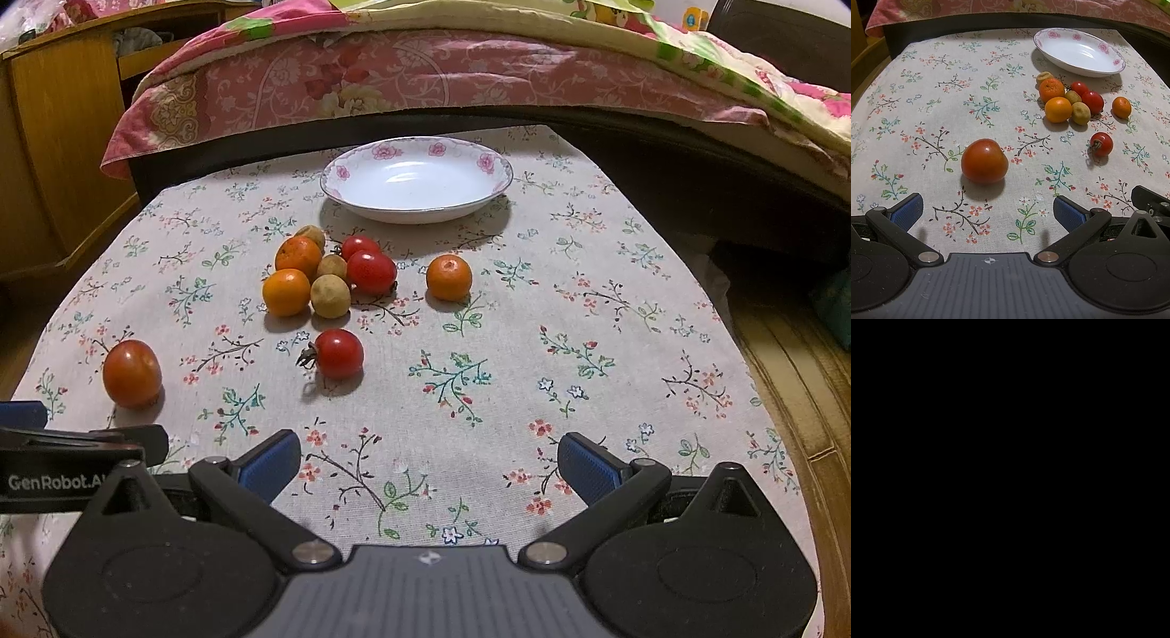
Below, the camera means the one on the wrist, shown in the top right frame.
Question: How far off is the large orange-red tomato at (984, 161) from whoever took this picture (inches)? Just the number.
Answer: 7

